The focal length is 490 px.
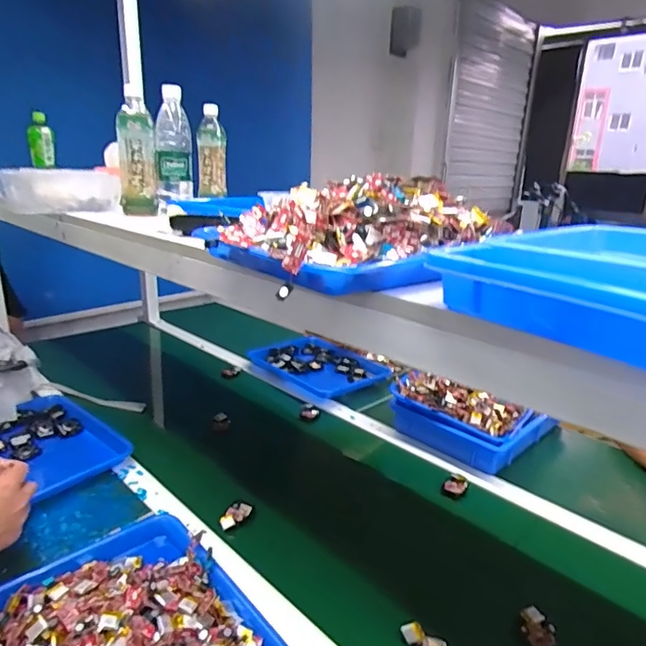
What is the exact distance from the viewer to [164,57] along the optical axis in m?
1.506

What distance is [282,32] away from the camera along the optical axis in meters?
1.945

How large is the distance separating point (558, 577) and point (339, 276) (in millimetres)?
616

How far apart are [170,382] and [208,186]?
2.788 feet

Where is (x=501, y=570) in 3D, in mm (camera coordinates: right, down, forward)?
(269, 374, 739)

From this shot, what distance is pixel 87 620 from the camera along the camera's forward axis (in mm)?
496

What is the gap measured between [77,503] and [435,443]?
62.1cm

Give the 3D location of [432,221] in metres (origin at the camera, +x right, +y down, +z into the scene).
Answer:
(0.101, -0.094, 0.452)

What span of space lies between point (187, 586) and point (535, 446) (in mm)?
691

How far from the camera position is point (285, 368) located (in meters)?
1.194

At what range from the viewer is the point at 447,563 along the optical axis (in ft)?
2.491

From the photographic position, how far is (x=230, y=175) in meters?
2.049

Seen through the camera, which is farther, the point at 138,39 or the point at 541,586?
the point at 138,39

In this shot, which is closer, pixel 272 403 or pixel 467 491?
pixel 467 491

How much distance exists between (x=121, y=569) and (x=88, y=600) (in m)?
0.064

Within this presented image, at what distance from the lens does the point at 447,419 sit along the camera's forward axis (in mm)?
895

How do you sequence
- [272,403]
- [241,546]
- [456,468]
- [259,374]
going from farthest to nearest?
1. [259,374]
2. [272,403]
3. [456,468]
4. [241,546]

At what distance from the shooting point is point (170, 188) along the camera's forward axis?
85.3 centimetres

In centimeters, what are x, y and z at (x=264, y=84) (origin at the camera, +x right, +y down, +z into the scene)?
(-23.5, -96.5, 198.4)

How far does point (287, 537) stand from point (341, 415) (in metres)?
0.325

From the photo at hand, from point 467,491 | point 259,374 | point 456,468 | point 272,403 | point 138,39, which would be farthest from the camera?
point 138,39

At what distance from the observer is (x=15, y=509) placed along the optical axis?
1.910 feet

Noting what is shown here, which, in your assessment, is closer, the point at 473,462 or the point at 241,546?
the point at 241,546
